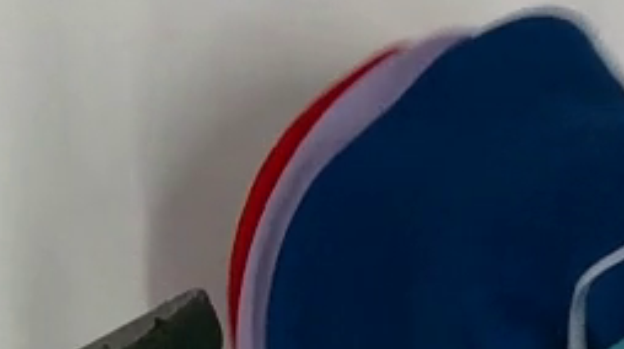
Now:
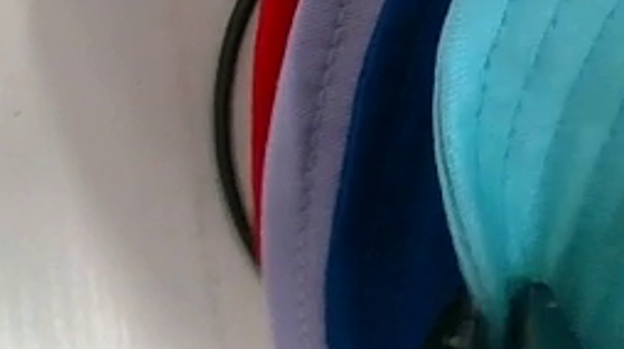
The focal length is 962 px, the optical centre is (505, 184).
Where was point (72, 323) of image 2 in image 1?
out of view
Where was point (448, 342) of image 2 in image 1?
on the gripper
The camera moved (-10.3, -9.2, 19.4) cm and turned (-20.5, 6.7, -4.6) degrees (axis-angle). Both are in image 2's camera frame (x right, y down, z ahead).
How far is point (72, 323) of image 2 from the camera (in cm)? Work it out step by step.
In image 1: out of view, so can't triangulate
Estimated depth: about 22.2 cm
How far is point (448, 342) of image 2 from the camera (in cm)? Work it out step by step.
In image 1: it moves with the camera, so can't triangulate
Estimated depth: about 11.9 cm
